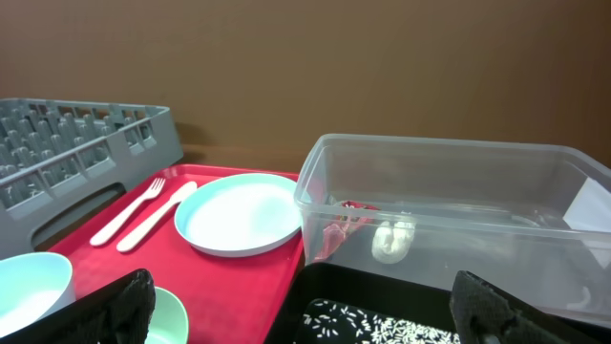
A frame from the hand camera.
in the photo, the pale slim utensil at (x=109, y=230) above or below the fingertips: above
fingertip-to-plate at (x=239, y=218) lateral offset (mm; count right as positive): -91
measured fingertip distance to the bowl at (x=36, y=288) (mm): 356
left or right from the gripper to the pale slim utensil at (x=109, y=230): left
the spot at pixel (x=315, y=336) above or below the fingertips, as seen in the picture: below
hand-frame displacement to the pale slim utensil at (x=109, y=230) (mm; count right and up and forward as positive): -259, -171, 265
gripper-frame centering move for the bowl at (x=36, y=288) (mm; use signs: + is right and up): -271, -167
